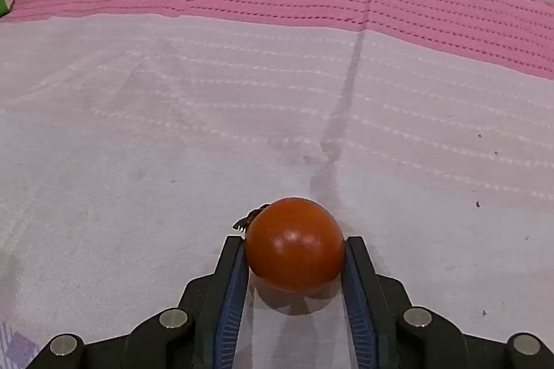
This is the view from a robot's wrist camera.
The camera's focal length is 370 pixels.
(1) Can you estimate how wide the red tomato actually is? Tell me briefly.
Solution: Roughly 3.1 cm.
